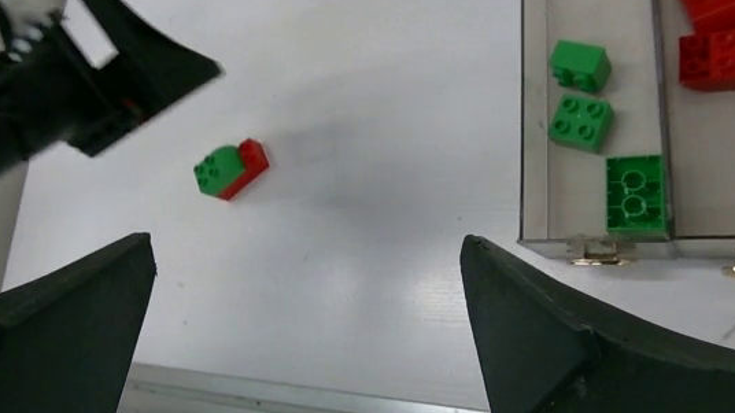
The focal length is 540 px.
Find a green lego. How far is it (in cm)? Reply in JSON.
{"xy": [635, 179], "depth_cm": 33.2}
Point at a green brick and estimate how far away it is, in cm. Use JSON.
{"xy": [583, 120], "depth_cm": 35.9}
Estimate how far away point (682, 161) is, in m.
0.34
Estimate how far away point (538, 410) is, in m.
0.10
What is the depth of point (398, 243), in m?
0.44
